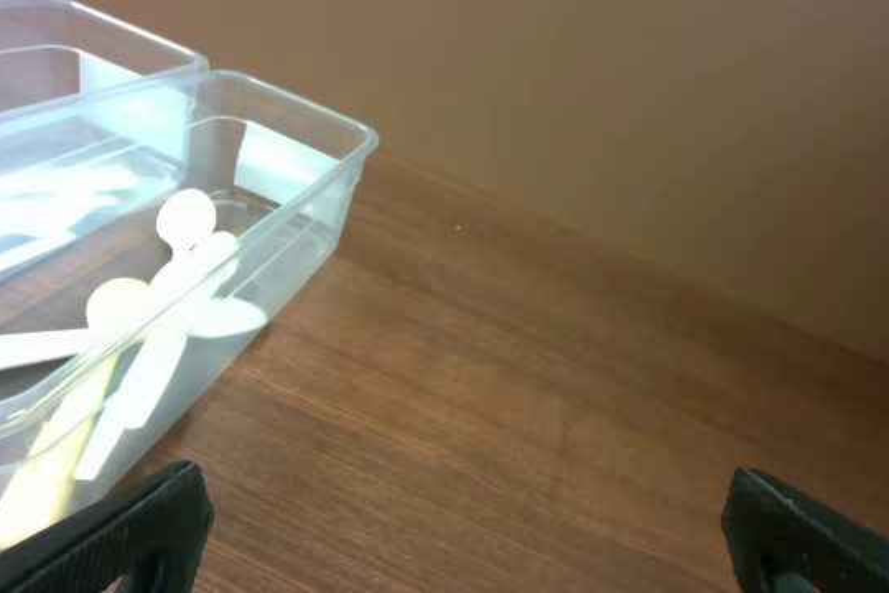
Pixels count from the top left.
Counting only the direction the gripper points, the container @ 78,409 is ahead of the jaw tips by nine centimetres.
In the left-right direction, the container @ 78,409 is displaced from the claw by fifteen centimetres to the left.
